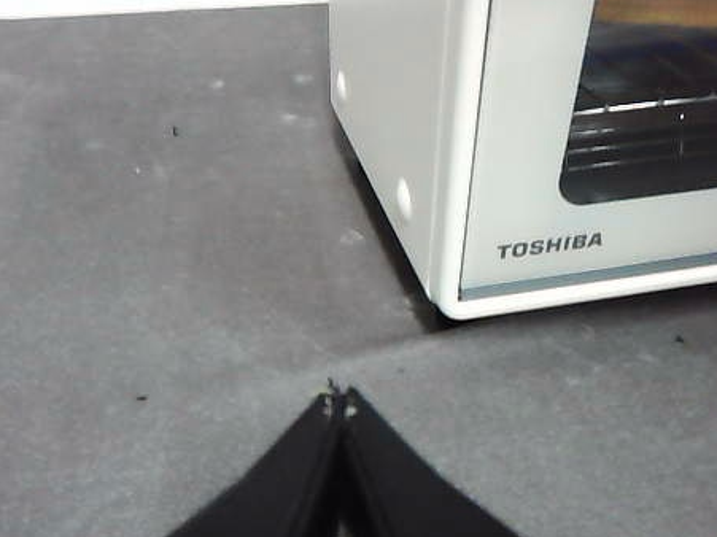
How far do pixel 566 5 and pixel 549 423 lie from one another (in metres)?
0.14

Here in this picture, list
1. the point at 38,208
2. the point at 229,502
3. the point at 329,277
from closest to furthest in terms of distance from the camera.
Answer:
the point at 229,502
the point at 329,277
the point at 38,208

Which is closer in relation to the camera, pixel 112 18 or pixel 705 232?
pixel 705 232

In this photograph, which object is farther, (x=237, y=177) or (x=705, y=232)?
(x=237, y=177)

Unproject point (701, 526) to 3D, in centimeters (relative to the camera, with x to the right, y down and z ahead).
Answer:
(10.9, 8.2, 23.3)

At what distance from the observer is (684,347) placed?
0.30m

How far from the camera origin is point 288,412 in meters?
0.27

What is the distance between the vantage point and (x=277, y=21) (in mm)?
650

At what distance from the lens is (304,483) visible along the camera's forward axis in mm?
93

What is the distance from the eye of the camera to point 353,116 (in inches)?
14.65

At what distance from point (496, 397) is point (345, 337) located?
0.07 m

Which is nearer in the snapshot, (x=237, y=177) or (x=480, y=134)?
(x=480, y=134)

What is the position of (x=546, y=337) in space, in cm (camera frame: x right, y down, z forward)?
(7.9, 2.9, 30.5)

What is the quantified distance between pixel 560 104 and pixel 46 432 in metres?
0.21

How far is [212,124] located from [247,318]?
0.667 feet

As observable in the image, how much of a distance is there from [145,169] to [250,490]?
1.191 feet

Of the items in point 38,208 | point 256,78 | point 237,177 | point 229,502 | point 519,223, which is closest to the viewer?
point 229,502

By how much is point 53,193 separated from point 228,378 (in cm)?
18.9

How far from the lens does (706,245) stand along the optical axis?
28.4 centimetres

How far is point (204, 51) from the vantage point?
585 mm

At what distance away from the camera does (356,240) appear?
14.32 inches

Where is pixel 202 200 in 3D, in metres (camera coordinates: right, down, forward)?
(-0.086, -0.037, 0.396)

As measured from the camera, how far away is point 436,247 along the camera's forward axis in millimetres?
263
